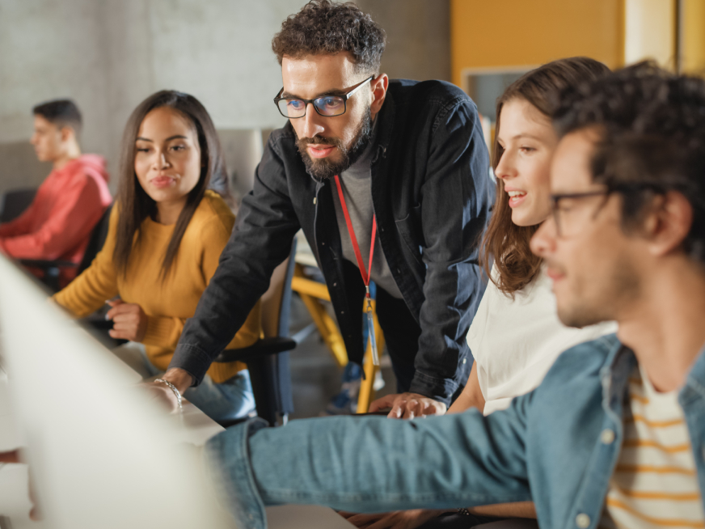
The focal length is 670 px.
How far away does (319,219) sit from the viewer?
5.40 ft

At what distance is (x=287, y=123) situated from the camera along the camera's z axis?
165cm

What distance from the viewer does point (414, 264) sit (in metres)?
1.62

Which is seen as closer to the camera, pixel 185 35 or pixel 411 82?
pixel 411 82

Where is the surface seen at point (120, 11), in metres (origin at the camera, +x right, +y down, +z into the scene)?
(-1.71, -1.87, 4.94)

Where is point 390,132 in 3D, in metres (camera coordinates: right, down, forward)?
(0.09, -0.31, 1.55)

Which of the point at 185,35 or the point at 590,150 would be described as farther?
the point at 185,35

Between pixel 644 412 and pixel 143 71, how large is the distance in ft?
16.2

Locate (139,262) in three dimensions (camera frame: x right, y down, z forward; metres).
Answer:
(-0.61, -0.01, 1.92)

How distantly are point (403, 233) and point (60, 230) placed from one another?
7.20 feet

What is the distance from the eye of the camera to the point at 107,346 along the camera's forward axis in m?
1.97

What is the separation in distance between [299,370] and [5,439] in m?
2.45

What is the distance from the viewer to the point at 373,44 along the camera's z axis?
146 centimetres

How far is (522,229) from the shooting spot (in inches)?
48.2

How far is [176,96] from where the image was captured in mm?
1882

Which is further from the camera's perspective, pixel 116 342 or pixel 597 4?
pixel 597 4

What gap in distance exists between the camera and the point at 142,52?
4.97 metres

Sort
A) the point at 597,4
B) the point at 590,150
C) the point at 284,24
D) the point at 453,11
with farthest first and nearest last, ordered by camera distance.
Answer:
the point at 453,11 → the point at 597,4 → the point at 284,24 → the point at 590,150

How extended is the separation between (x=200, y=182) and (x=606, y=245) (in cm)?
146

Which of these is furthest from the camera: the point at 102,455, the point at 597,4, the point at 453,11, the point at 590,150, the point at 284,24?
the point at 453,11

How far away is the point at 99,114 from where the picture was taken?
5.04 m

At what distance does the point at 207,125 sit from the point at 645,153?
4.87 feet

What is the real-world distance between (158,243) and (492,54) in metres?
4.56
